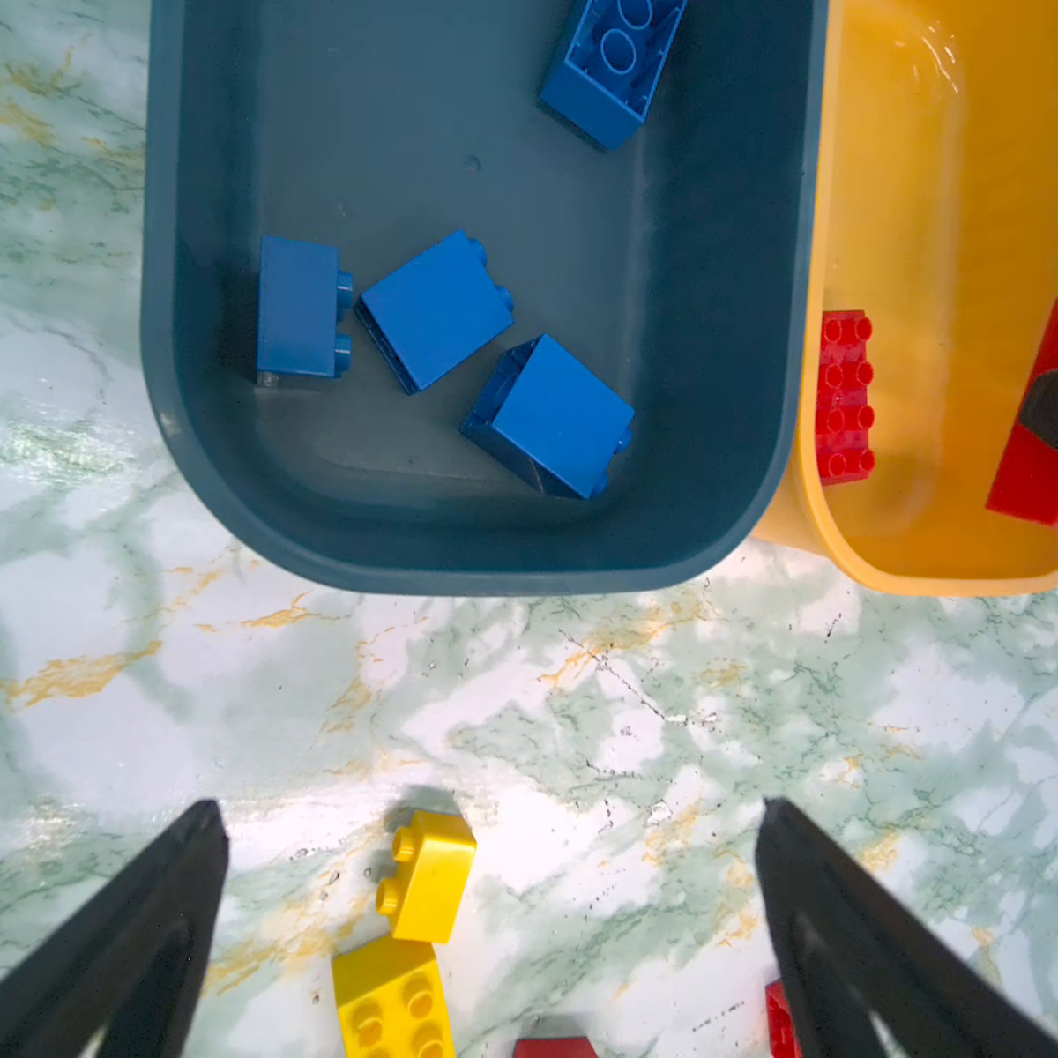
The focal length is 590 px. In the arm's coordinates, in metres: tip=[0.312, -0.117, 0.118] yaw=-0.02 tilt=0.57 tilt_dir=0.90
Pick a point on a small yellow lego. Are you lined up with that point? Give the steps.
Small yellow lego: pixel (419, 897)
Where the gripper would land: (356, 652)
Gap right in the picture ≈ 0.016 m
Gap up in the picture ≈ -0.073 m
Picture right, in the arm's axes = (cos(yaw), sin(yaw)) = (cos(-0.02), sin(-0.02)) = (1.000, -0.020)
Picture up, in the arm's axes = (-sin(yaw), cos(yaw)) = (0.020, 1.000)
Move = gap right · picture right + gap up · picture up = 0.016 · (1.000, -0.020) + (-0.073) · (0.020, 1.000) = (0.015, -0.073) m
Target = tip + move = (0.312, -0.117) + (0.015, -0.073) = (0.327, -0.190) m
Length of the move = √(0.015² + (-0.073)²) = 0.075 m
Lined up (within 0.02 m)? 0.075 ≥ 0.02, so no
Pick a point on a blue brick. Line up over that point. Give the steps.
Blue brick: pixel (548, 420)
Where the gripper would land: (356, 652)
Gap right in the picture ≈ 0.054 m
Gap up in the picture ≈ 0.069 m
Picture right, in the arm's axes = (cos(yaw), sin(yaw)) = (cos(-0.02), sin(-0.02)) = (1.000, -0.020)
Picture up, in the arm's axes = (-sin(yaw), cos(yaw)) = (0.020, 1.000)
Move = gap right · picture right + gap up · picture up = 0.054 · (1.000, -0.020) + 0.069 · (0.020, 1.000) = (0.055, 0.068) m
Target = tip + move = (0.312, -0.117) + (0.055, 0.068) = (0.367, -0.049) m
Length of the move = √(0.055² + 0.068²) = 0.087 m
Lined up already (within 0.02 m)? 0.087 ≥ 0.02, so no
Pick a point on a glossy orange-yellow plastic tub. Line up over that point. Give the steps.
Glossy orange-yellow plastic tub: pixel (983, 104)
Where the gripper would land: (356, 652)
Gap right in the picture ≈ 0.283 m
Gap up in the picture ≈ 0.212 m
Picture right, in the arm's axes = (cos(yaw), sin(yaw)) = (cos(-0.02), sin(-0.02)) = (1.000, -0.020)
Picture up, in the arm's axes = (-sin(yaw), cos(yaw)) = (0.020, 1.000)
Move = gap right · picture right + gap up · picture up = 0.283 · (1.000, -0.020) + 0.212 · (0.020, 1.000) = (0.287, 0.206) m
Target = tip + move = (0.312, -0.117) + (0.287, 0.206) = (0.599, 0.089) m
Length of the move = √(0.287² + 0.206²) = 0.353 m
Lined up already (within 0.02 m)? 0.353 ≥ 0.02, so no
